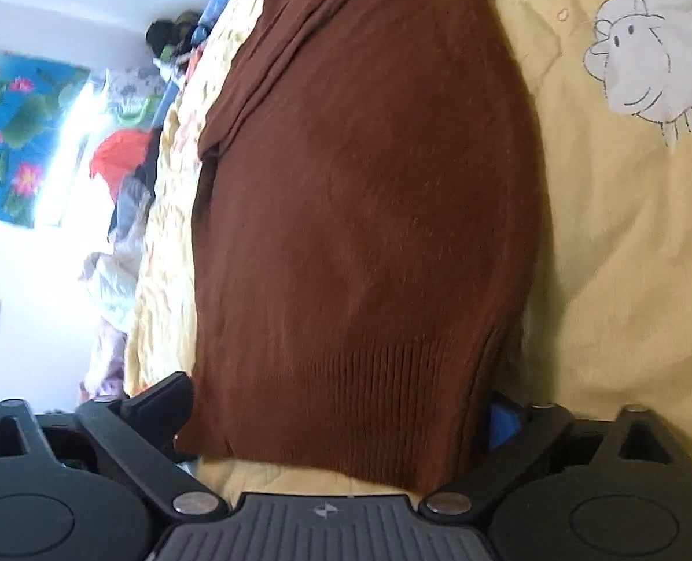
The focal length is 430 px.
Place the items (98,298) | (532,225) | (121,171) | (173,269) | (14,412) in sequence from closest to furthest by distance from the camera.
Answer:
(14,412) < (532,225) < (173,269) < (98,298) < (121,171)

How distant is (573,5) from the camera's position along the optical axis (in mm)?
123

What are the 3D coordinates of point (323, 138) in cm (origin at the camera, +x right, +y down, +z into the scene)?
(-1.4, -8.9, 26.2)

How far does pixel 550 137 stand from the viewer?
13.3 centimetres

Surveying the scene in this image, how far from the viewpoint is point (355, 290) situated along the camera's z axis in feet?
0.658

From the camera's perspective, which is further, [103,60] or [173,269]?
[103,60]

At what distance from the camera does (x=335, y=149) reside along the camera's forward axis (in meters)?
0.247

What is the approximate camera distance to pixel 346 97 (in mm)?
247

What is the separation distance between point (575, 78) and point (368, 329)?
0.131 m

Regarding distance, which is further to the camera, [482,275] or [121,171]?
[121,171]

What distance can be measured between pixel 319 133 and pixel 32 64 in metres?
3.089

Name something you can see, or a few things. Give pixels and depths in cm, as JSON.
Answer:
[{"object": "brown sweater", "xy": [365, 214], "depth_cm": 20.9}]

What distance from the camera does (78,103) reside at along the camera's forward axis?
225.0 cm

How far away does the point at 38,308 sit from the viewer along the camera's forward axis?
6.205 ft

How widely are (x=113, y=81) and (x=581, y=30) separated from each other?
2.919 m

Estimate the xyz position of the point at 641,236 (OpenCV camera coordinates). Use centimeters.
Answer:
(8.7, -1.3, 10.5)

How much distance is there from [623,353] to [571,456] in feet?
0.144

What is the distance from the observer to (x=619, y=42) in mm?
107
